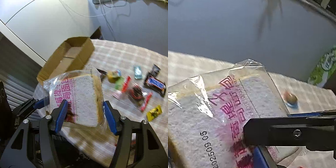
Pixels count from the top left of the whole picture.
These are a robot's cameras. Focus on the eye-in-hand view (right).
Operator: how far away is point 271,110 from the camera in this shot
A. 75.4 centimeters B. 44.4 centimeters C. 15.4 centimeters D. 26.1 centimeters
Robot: C
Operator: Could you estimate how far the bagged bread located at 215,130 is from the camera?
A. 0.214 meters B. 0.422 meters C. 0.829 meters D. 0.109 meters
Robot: D
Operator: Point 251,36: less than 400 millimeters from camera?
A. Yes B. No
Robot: B
